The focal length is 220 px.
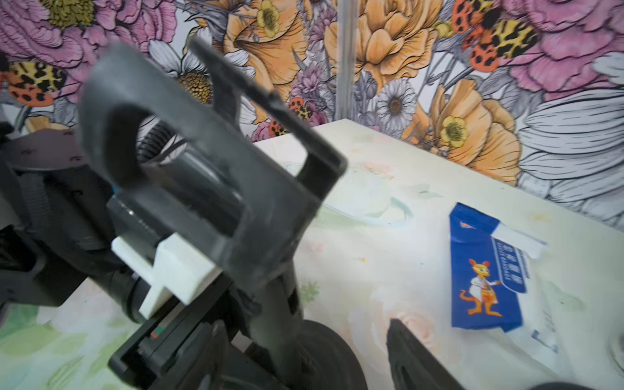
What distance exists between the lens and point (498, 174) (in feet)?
1.396

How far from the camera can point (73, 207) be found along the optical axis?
0.135m

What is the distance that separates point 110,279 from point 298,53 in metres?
0.624

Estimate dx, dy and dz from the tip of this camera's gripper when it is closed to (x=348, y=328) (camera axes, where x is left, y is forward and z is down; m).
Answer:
(-0.041, 0.118, 0.062)

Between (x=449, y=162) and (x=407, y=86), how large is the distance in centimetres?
20.7

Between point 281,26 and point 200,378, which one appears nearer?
point 200,378

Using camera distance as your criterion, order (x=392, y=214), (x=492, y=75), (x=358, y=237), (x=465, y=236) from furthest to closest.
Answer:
(x=492, y=75) > (x=392, y=214) > (x=358, y=237) > (x=465, y=236)

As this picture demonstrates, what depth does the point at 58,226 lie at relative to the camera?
0.465ft

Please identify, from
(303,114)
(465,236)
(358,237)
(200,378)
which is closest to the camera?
(200,378)

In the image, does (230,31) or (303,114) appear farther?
(303,114)

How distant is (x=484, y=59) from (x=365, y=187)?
29.4cm

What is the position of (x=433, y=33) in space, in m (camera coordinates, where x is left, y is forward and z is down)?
(-0.257, 0.443, -0.322)

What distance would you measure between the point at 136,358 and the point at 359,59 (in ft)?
2.376

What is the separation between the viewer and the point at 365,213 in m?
0.345

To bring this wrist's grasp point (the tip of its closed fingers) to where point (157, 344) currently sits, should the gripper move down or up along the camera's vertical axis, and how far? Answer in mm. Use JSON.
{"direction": "down", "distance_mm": 20}

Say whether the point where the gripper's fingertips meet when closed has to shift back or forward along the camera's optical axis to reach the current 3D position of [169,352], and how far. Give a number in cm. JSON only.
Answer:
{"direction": "forward", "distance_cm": 2.1}

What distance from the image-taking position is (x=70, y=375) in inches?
7.70

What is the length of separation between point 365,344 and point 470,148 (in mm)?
442

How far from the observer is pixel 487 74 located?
0.389 m

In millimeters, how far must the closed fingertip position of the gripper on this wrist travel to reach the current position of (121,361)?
101

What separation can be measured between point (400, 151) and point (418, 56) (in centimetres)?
19.6

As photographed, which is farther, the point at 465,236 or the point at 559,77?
the point at 559,77

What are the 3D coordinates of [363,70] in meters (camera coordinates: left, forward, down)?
(-0.164, 0.622, -0.354)

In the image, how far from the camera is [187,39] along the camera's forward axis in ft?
1.533

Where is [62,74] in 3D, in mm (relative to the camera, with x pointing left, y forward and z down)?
(448, 401, -223)

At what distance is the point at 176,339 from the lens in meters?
0.120

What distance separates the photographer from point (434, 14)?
43.1 centimetres
